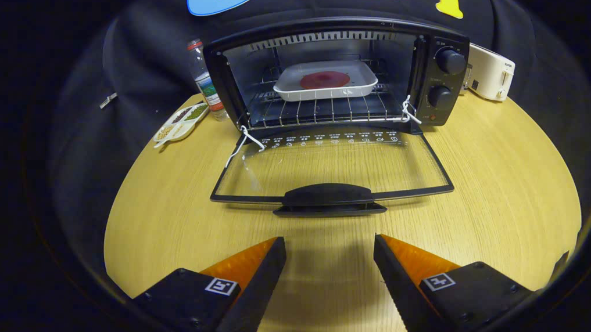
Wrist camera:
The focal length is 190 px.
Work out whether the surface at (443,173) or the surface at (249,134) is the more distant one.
The surface at (249,134) is further away.
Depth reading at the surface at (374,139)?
About 265 millimetres from the camera.
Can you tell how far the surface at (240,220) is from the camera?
About 237 millimetres.
